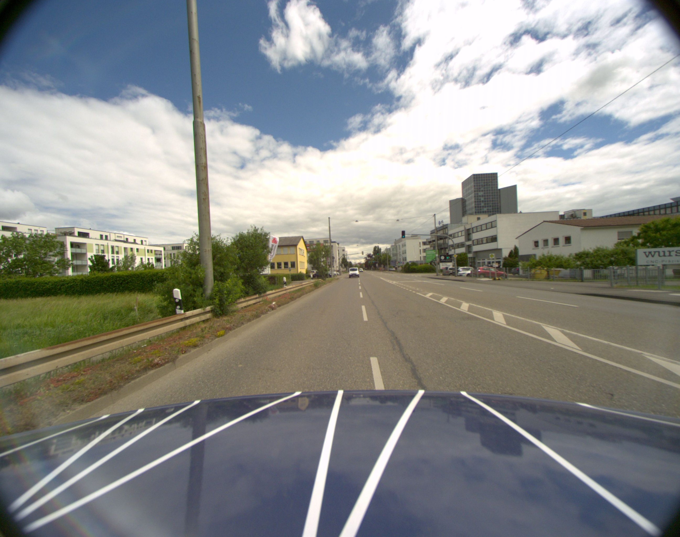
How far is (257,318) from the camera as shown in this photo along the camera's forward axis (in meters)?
7.48

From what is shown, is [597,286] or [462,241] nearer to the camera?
[597,286]

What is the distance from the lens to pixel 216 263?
6.84 metres

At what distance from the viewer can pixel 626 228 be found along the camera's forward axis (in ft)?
102

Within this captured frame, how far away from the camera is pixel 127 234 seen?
239 feet

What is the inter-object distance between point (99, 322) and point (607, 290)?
2503 centimetres

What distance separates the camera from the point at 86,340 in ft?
30.6

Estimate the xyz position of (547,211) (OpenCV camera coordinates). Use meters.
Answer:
(48.56, -14.11, 56.25)

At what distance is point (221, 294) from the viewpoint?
6.59m

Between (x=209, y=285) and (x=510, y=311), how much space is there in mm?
9736

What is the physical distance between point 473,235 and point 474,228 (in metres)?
1.98

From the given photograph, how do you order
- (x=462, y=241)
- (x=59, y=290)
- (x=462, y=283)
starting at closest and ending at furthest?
(x=462, y=283) → (x=59, y=290) → (x=462, y=241)

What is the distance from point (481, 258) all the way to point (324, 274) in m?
56.1

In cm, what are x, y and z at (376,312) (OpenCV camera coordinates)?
(129, 156, 891)

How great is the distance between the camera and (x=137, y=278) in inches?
1316

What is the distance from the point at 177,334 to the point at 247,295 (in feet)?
13.3

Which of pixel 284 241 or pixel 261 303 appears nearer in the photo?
pixel 261 303

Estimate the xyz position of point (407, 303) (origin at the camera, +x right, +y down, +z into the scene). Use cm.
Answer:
(307, 148, 1101)

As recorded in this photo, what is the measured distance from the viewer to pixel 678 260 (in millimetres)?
12992

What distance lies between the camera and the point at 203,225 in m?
6.43

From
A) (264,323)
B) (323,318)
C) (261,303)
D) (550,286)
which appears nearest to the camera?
(264,323)

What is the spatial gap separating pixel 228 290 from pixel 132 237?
92.4 m

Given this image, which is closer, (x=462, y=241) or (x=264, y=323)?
(x=264, y=323)
